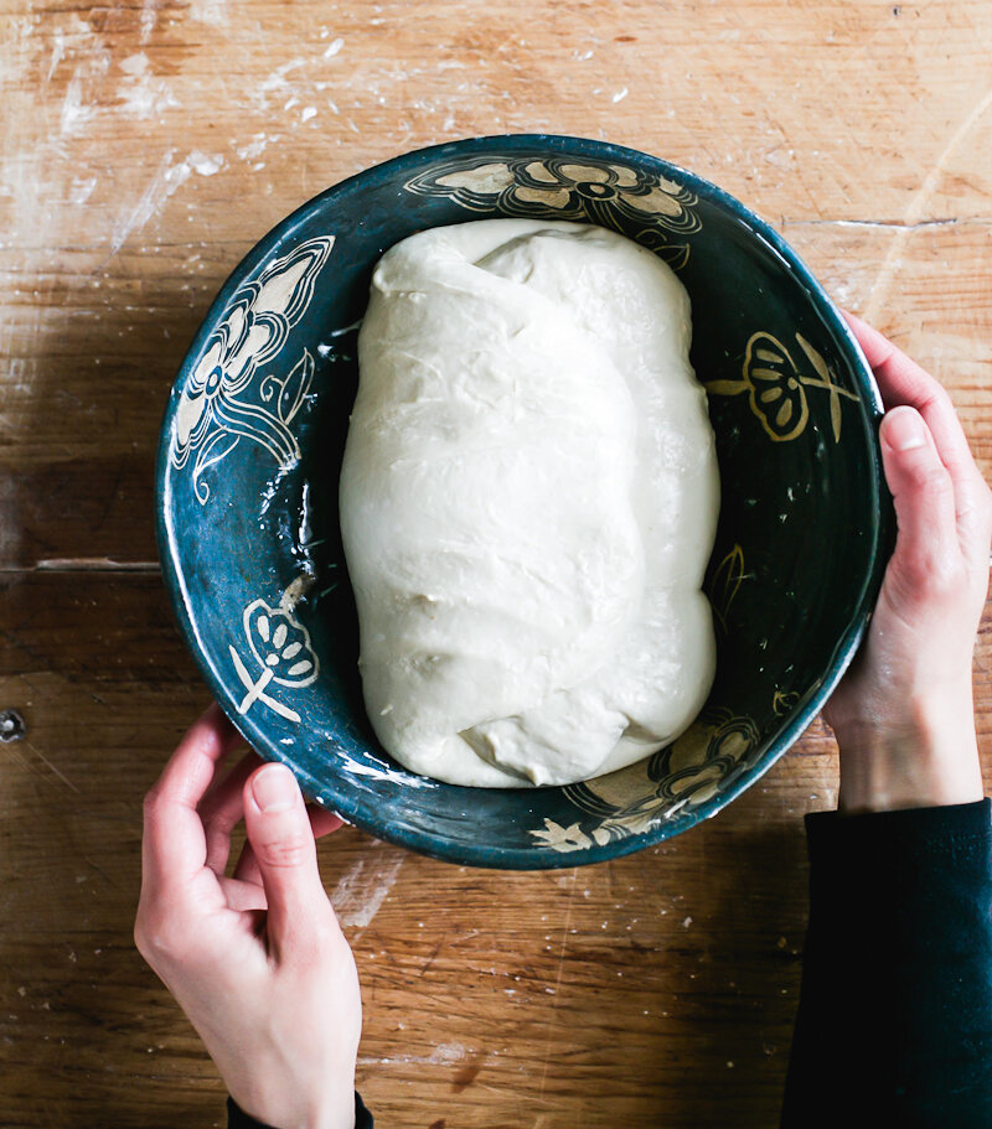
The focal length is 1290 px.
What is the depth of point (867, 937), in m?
0.473
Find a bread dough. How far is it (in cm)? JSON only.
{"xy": [528, 502], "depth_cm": 45.2}
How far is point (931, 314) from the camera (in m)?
0.507
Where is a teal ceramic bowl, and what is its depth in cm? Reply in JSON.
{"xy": [296, 448], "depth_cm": 48.6}
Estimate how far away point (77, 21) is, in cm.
51.0
